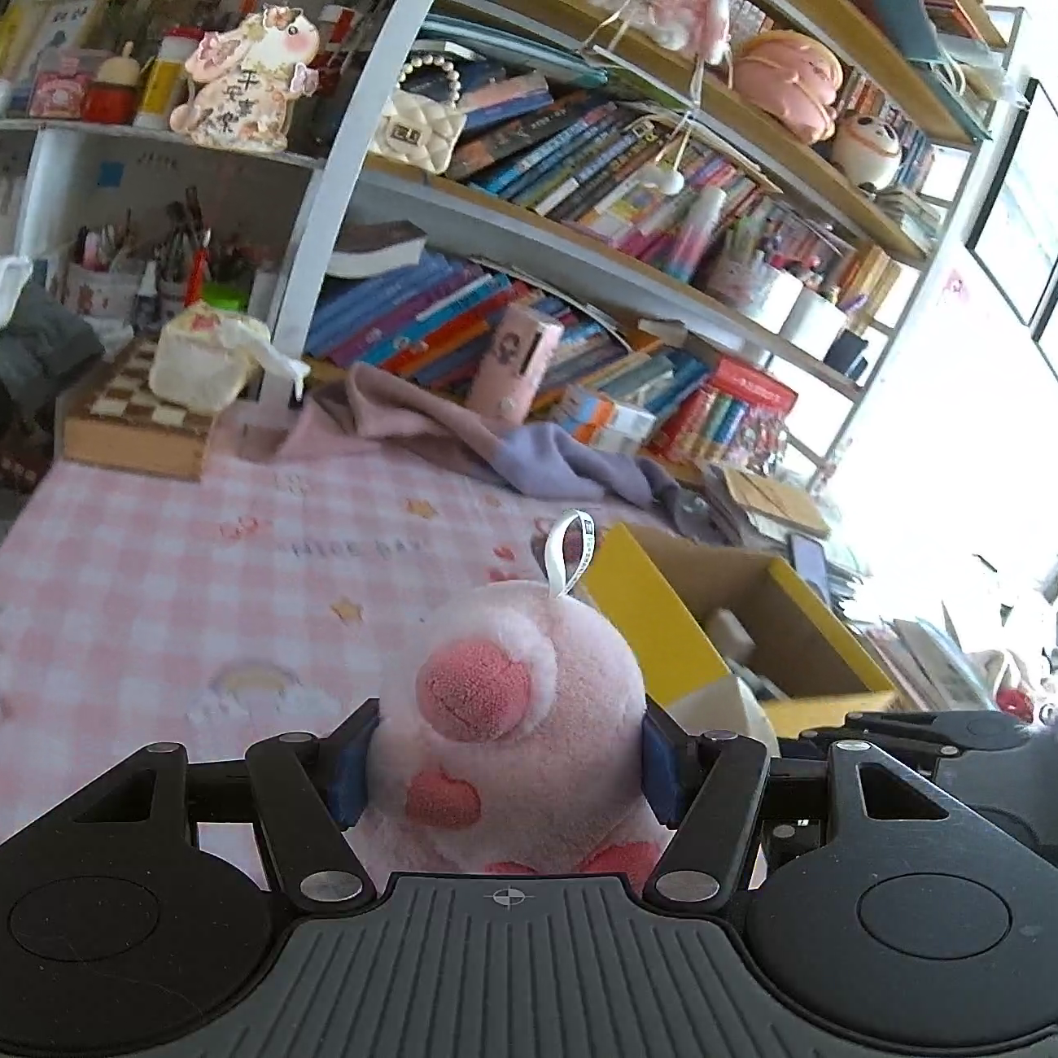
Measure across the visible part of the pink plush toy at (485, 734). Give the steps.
Physical size ≈ 5.3 cm
Edge pixels: (374, 733), (640, 736)
Size in the image = √((640 - 374)² + (736 - 733)²) = 266 px
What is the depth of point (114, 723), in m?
0.293
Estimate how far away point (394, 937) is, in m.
0.052
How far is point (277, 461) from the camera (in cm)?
59.6
